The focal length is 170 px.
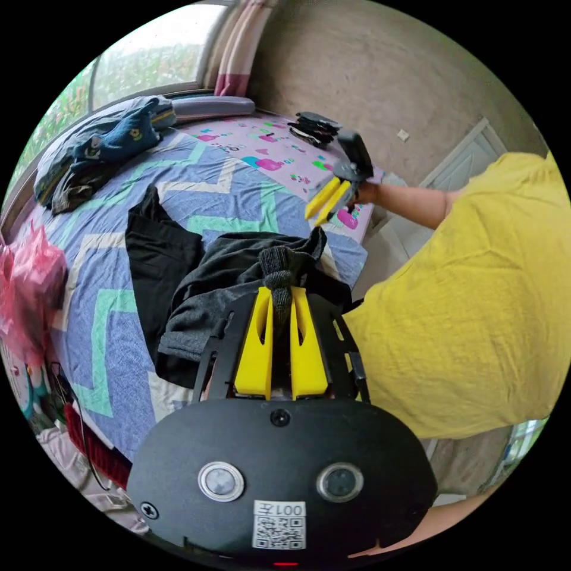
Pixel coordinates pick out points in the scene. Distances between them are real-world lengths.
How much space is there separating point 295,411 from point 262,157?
930mm

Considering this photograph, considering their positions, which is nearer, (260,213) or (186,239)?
(186,239)

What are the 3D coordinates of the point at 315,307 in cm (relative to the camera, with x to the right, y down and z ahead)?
(1.7, 1.1, 10.1)

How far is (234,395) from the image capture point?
0.06 meters

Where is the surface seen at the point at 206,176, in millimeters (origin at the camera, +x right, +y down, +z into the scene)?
(-268, -372, 435)

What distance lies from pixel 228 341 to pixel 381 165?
1.81m

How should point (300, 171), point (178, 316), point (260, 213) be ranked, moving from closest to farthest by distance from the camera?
point (178, 316) → point (260, 213) → point (300, 171)

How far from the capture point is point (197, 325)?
22.8 centimetres

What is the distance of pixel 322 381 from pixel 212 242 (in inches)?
14.77

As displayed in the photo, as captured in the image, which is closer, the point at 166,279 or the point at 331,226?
the point at 166,279

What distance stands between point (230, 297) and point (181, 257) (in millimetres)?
150

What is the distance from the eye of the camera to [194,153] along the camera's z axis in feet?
1.52

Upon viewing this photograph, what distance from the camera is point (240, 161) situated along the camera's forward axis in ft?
1.72

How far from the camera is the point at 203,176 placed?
430 millimetres

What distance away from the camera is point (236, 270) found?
0.30 m

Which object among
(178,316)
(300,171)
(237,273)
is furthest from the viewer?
(300,171)

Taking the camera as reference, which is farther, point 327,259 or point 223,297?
point 327,259

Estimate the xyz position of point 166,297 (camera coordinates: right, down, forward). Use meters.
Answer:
(-0.216, 0.014, 0.253)

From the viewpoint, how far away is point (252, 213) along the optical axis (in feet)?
1.41

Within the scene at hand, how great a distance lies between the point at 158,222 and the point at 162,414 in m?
0.40

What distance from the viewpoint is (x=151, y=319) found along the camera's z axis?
9.20 inches

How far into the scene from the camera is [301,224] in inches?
18.74

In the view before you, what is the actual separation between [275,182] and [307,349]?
0.61m
